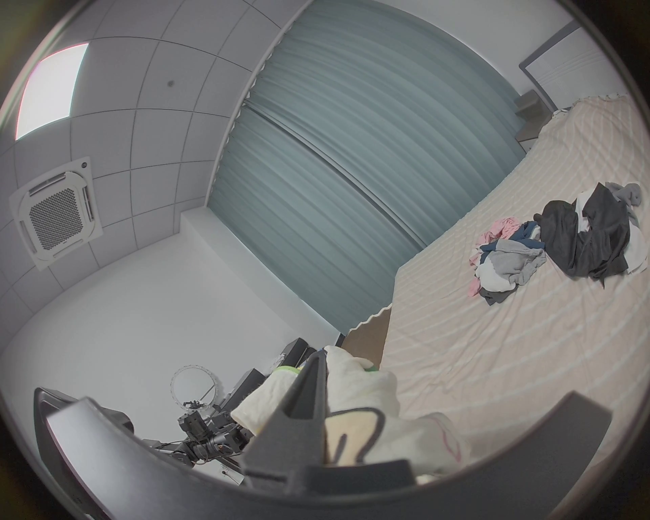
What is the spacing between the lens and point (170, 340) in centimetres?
141.0

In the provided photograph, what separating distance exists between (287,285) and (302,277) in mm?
307

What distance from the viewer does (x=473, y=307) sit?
1.755 feet

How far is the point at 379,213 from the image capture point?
1.553 metres

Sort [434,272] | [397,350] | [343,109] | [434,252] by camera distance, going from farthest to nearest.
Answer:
[343,109], [434,252], [434,272], [397,350]

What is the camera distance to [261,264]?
2.377 meters

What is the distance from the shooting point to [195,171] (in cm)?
177.5

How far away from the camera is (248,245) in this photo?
2362mm

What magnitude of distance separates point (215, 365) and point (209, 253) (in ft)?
4.590

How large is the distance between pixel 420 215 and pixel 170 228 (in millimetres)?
3169

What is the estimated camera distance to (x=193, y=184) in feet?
6.255

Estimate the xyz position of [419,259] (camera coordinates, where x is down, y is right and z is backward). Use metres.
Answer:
(-0.012, 0.738, -1.264)

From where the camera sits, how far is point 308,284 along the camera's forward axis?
222.6 centimetres

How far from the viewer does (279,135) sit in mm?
1565

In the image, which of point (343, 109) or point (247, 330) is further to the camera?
point (247, 330)

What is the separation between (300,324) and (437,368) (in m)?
1.884

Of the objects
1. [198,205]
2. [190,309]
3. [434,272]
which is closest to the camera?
[434,272]

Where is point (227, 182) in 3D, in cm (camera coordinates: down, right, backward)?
(-105.5, -131.5, -206.8)

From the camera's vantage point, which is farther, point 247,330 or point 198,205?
point 198,205

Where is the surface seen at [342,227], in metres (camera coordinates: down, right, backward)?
(-0.335, 0.179, -1.760)

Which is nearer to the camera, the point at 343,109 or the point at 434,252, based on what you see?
the point at 434,252

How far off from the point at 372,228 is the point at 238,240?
186.5 cm

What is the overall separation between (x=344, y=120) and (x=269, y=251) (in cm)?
173.1
